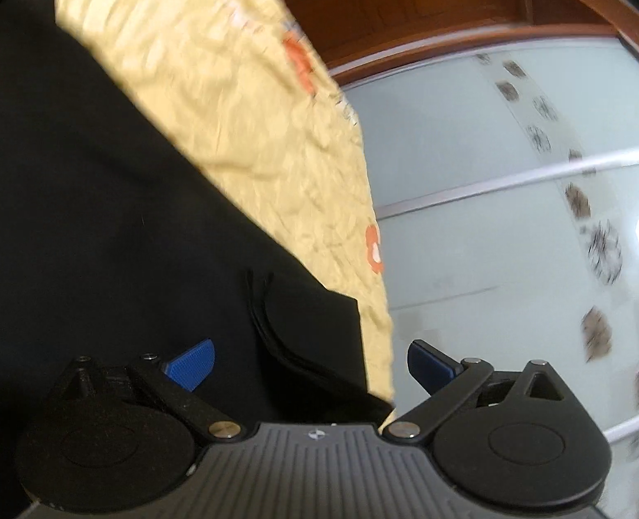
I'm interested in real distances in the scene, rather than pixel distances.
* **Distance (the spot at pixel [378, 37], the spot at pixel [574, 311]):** 239.9 centimeters
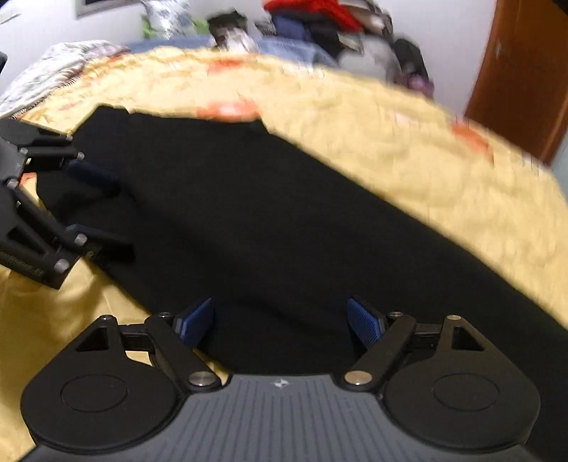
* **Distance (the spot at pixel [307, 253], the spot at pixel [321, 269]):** 1.4 centimeters
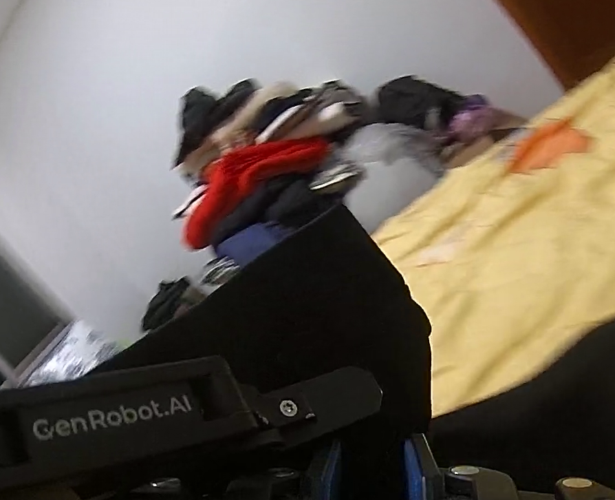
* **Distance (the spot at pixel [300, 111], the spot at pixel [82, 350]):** 162.0 centimeters
